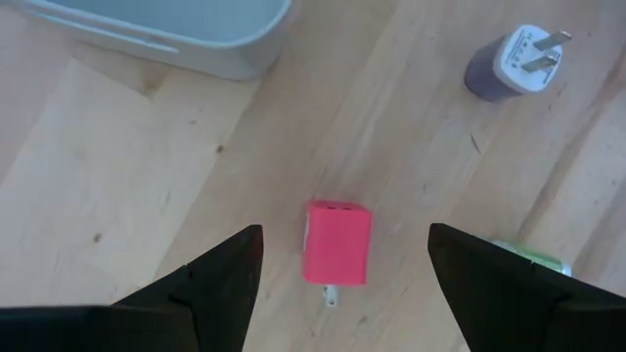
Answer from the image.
**Question:** Range to pixel (174, 257)?
**Answer:** 0.184 m

**Question:** For this image, determine the depth of the pink plug block @ (337, 242).
**Answer:** 0.159 m

**Question:** In this photo, does the purple-and-white plug @ (514, 63) lie less than 0.3 m from the point the shot was taken from? Answer yes or no.
**Answer:** Yes

**Question:** camera to pixel (489, 218) distance pls
**Answer:** 0.204 m

**Question:** From the camera, how far is pixel (404, 238)?
**Answer:** 0.199 m

**Question:** In this picture, how far from the camera is pixel (74, 164)?
**Answer:** 0.174 m

**Question:** What's the camera depth reading for pixel (311, 331)?
**Answer:** 0.197 m

